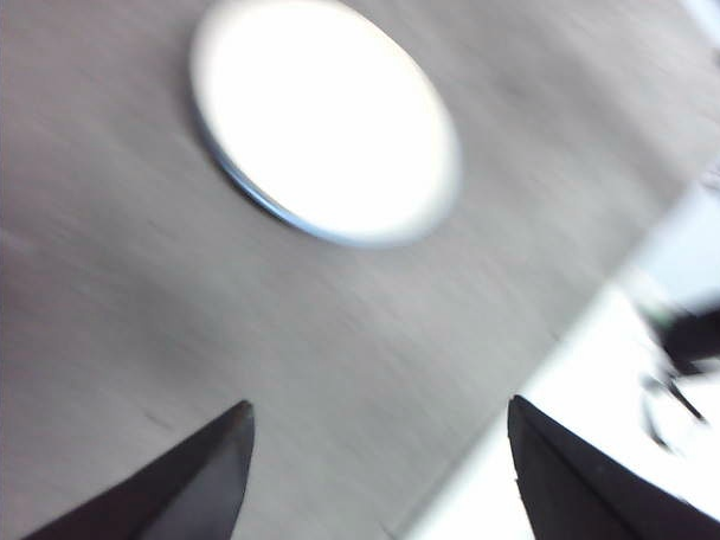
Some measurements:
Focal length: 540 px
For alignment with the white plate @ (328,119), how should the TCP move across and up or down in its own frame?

45mm to the left, 45mm up

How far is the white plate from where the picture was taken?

approximately 434mm

